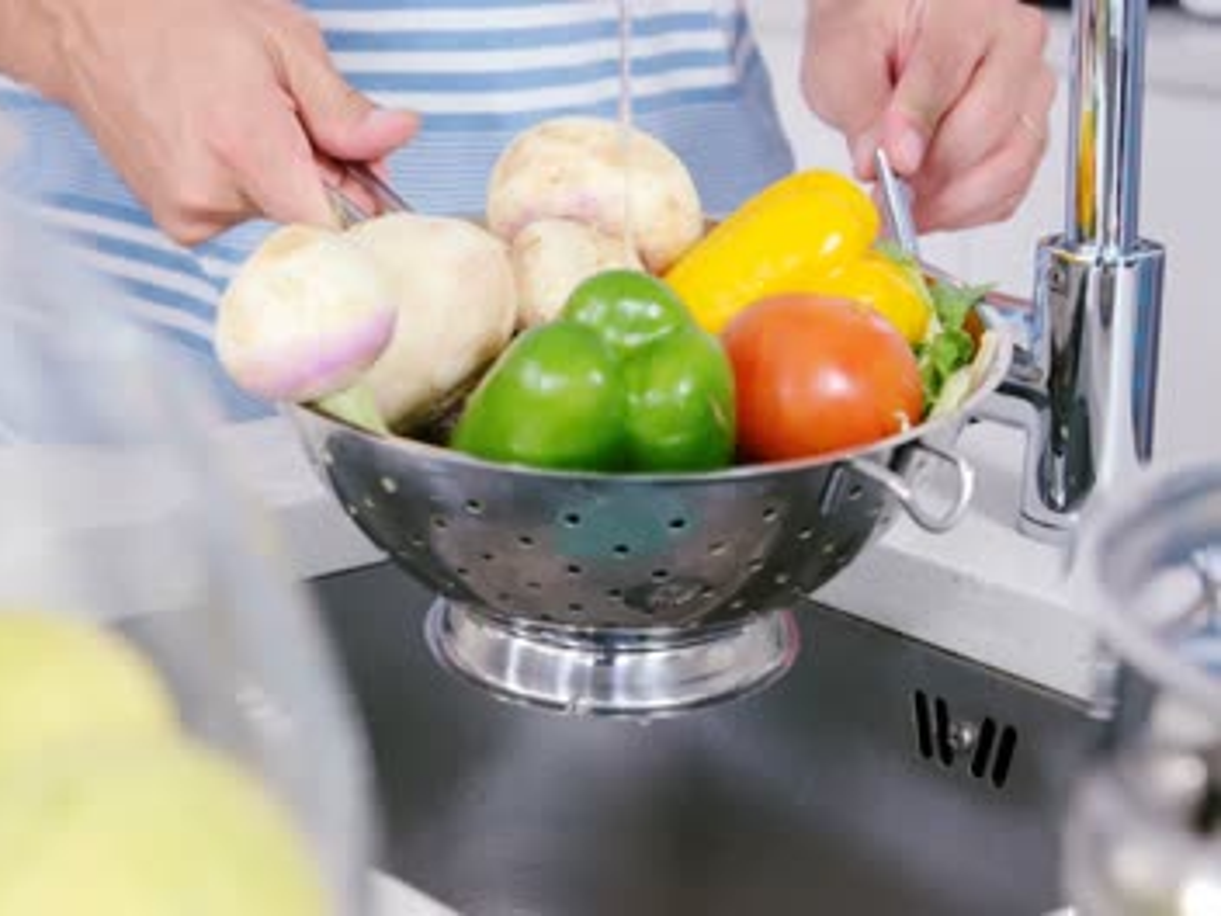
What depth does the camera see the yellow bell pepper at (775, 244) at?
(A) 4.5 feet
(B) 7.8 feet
A
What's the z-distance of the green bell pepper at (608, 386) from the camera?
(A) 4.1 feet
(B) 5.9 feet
A
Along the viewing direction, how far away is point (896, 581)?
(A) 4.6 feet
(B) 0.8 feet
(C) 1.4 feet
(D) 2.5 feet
A
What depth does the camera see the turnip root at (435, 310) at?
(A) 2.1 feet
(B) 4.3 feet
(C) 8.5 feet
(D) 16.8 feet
B
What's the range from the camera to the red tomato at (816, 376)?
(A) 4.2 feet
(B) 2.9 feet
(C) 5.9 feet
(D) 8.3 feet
A
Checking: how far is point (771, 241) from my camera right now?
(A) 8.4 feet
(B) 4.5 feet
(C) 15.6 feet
B
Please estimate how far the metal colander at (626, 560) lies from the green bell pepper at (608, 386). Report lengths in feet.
0.2 feet
